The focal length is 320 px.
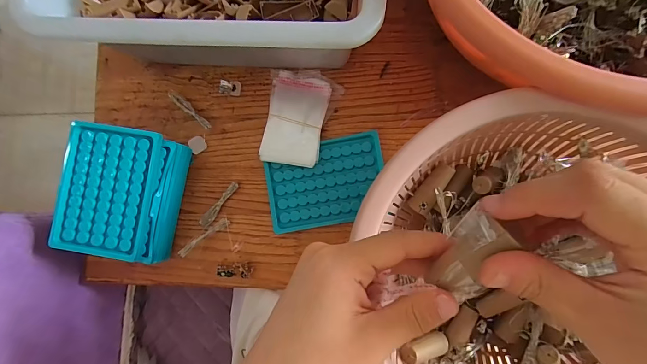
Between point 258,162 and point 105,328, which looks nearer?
point 258,162

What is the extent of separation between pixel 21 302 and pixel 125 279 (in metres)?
0.092

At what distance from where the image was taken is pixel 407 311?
158 millimetres

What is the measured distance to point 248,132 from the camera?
0.386 metres

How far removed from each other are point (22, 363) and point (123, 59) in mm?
356

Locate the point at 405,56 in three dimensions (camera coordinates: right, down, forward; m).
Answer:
(0.094, -0.144, 0.372)

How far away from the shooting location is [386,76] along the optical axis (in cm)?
37.3

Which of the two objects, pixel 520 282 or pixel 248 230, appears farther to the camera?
pixel 248 230

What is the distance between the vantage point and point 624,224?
0.353ft

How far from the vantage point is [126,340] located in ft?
1.502

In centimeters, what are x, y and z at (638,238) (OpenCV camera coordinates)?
(10.4, 1.9, 10.7)

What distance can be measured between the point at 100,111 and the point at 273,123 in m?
0.233

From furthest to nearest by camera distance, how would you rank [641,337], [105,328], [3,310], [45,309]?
1. [105,328]
2. [45,309]
3. [3,310]
4. [641,337]

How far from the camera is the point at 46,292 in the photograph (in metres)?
0.358

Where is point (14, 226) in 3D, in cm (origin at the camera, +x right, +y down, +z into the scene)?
(-33.5, 4.8, 35.1)

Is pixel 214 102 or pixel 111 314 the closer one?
pixel 214 102

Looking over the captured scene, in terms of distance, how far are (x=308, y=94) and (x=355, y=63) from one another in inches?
2.58

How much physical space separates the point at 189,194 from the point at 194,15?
0.195 meters

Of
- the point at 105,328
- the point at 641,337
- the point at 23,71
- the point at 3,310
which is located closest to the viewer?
the point at 641,337

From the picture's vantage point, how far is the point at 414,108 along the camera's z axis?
0.367m

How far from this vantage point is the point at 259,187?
0.377m

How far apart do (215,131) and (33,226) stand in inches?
8.95

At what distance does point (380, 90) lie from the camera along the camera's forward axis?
0.373 m
